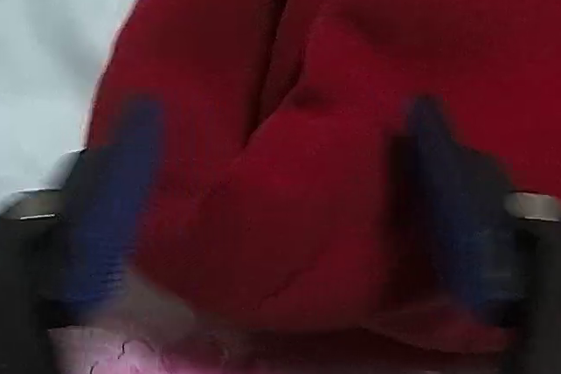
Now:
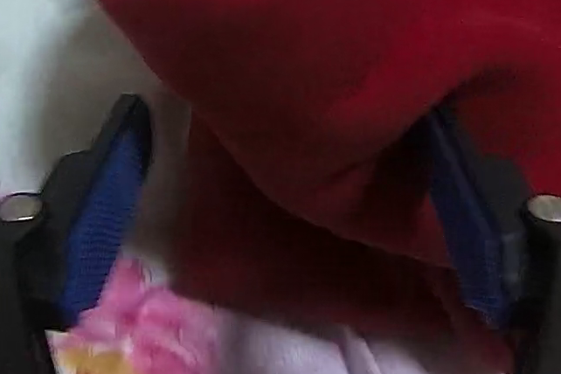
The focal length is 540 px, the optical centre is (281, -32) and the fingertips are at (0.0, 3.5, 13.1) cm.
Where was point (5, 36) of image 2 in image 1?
[51, 158]
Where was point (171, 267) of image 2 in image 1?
[243, 338]
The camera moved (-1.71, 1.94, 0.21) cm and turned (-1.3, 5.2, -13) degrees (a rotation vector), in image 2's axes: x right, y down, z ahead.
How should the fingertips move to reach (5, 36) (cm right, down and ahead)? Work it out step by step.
In image 1: (51, 158)
Lens distortion: too large to triangulate
Depth by eye ≈ 15.8 cm
Right of the camera ≈ -9.0 cm
Down from the camera ≈ 2.2 cm
From the fingertips = (right, down, depth) - fingertips = (-9.0, 2.2, 15.8) - (0.0, 3.5, 13.1) = (-9.0, -1.3, 2.7) cm
Between the fingers? no
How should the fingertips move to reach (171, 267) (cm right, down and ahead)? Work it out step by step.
In image 1: (243, 338)
Lens distortion: too large to triangulate
Depth by eye ≈ 14.0 cm
Right of the camera ≈ -3.3 cm
Down from the camera ≈ 8.9 cm
From the fingertips = (right, down, depth) - fingertips = (-3.3, 8.9, 14.0) - (0.0, 3.5, 13.1) = (-3.3, 5.4, 0.9) cm
Between the fingers? no
